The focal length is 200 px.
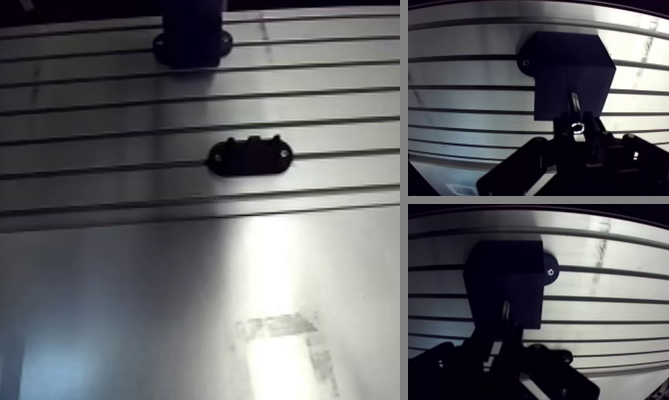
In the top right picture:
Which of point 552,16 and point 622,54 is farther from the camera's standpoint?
point 622,54

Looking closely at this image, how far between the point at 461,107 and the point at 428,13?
0.522 ft

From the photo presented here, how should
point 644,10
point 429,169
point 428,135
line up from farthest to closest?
point 429,169
point 428,135
point 644,10

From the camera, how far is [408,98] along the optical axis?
29.2 cm

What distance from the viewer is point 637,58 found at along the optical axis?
0.804ft

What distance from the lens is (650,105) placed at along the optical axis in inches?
12.06

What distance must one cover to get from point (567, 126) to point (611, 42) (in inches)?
5.49

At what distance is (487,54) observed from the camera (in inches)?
9.81

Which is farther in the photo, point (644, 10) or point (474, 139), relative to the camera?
point (474, 139)

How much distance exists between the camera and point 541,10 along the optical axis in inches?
8.11

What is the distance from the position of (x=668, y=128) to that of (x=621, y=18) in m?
0.278

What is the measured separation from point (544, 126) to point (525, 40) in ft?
0.517

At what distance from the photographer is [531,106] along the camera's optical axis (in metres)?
0.305

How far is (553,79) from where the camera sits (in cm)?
18.1

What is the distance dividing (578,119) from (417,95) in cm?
26.5

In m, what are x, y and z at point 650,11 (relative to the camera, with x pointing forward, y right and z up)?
(0.203, 0.138, 0.107)

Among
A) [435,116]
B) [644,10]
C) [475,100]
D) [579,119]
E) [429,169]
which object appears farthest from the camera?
[429,169]

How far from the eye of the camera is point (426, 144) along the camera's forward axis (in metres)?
0.383

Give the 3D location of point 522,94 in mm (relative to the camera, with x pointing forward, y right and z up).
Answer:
(288, -23, 5)

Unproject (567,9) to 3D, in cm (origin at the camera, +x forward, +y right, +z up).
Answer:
(20.5, 3.1, 9.8)

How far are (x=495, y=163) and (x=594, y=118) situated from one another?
326 millimetres

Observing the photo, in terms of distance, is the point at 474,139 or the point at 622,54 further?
the point at 474,139

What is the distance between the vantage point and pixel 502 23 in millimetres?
217
